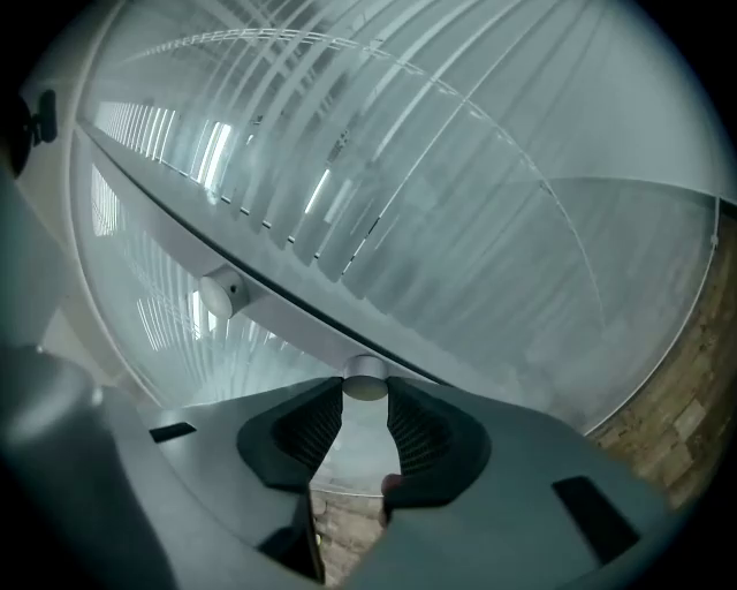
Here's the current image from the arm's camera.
The point at column 504, row 262 — depth? Use cm.
The camera is 9.6 cm from the point at column 504, row 262.
Find the distance between the point at column 359, row 363 and the camera. Use cm.
10.7 cm.
What's the distance from my viewpoint to the point at column 502, row 392? Use cm.
About 14.7 cm from the camera.
Could you estimate how far the point at column 431, row 289 is from the camera? Use cm.
Its depth is about 11.3 cm.
what is distance of the point at column 514, row 264 to the camera
Use cm.
Its depth is about 9.4 cm.
Is it the case that the point at column 489, row 312 is closer to the camera than the point at column 320, row 134?
nope
What's the straight distance from the point at column 502, row 392 over to the point at column 514, row 264? Use cm.
It's about 14.9 cm.
